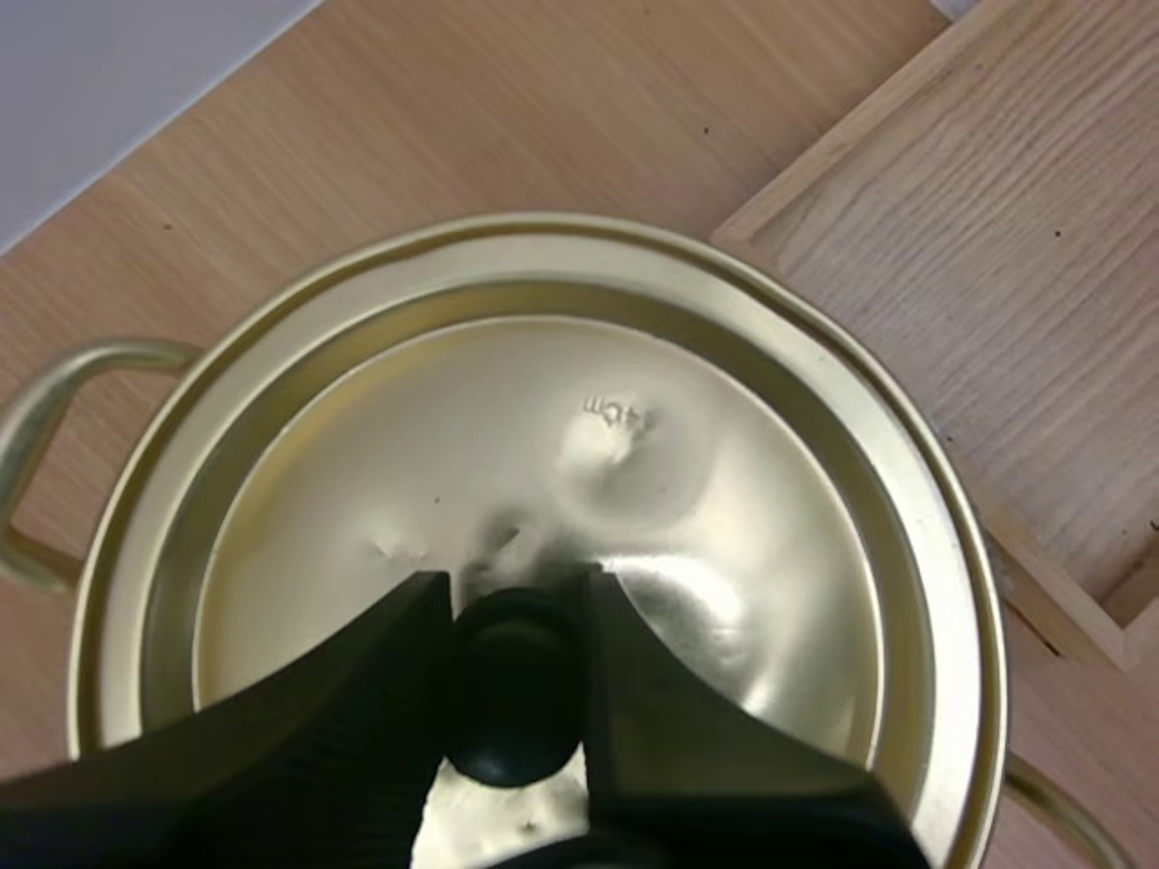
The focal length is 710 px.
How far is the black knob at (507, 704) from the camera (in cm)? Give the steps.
Actual size ≈ 3.2 cm
Opposite edges: (507, 591), (507, 788)
Apparent size = 788 − 591 = 197 px
Depth = focal length × actual size ÷ apparent size = 710 × 3.2 ÷ 197 = 11.5 cm
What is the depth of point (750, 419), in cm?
14.1
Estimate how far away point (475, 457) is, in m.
0.142
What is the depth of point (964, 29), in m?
0.205
